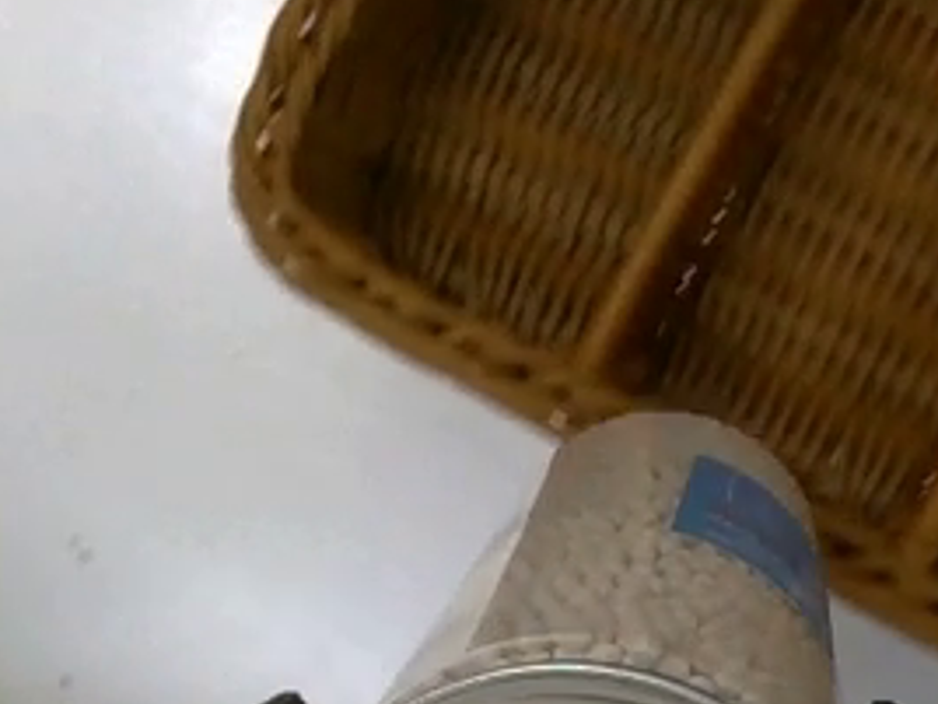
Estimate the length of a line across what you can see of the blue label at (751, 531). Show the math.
True size ≈ 2.5 cm
Endpoints: (686, 484), (825, 584)
Size in pixels = √((825 − 686)² + (584 − 484)²) = 171 px
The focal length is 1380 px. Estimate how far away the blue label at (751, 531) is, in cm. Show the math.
Depth = focal length × true size / size in pixels = 1380 × 2.5 / 171 = 20.2 cm
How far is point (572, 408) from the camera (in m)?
0.320
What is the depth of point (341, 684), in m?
0.396
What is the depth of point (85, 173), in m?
0.393
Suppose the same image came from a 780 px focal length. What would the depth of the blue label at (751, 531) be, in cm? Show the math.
Depth = focal length × true size / size in pixels = 780 × 2.5 / 171 = 11.4 cm
